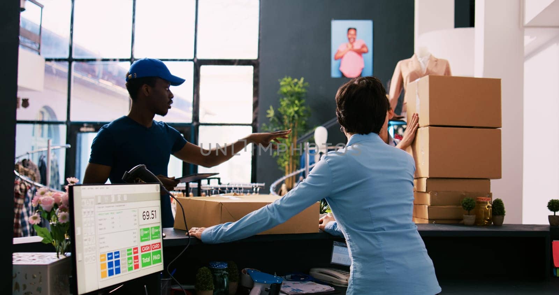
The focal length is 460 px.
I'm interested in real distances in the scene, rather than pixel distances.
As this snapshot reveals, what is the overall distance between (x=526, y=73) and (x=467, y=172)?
15.3 ft

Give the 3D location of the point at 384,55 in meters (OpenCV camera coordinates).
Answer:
(1.78, -1.56, 7.78)

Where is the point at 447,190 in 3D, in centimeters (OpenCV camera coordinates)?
(86, 22, 235)

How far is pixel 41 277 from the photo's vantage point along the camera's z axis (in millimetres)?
1146

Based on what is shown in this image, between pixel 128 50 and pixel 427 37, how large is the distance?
5378 millimetres

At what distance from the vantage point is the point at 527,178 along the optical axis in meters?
6.12

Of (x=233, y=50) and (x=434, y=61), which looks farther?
(x=233, y=50)

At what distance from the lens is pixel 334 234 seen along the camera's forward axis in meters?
1.77

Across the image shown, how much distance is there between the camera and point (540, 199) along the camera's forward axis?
5.80 m

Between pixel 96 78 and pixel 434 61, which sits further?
pixel 96 78

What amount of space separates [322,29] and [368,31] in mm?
775

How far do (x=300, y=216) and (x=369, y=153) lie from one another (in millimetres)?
508

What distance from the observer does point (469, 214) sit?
2250mm

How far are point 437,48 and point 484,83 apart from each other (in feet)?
10.1

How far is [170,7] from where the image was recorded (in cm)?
834

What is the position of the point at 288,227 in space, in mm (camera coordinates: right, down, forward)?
(32, 299, 1723)

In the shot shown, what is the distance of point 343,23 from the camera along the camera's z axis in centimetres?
787

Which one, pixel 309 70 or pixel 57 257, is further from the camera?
pixel 309 70

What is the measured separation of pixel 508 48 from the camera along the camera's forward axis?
3.90 meters

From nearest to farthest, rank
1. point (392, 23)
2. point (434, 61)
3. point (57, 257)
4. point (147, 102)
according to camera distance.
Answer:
point (57, 257) < point (147, 102) < point (434, 61) < point (392, 23)

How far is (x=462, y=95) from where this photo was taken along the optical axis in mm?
2332

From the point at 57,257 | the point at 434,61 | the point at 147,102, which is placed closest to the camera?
the point at 57,257

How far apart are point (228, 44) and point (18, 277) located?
732 cm
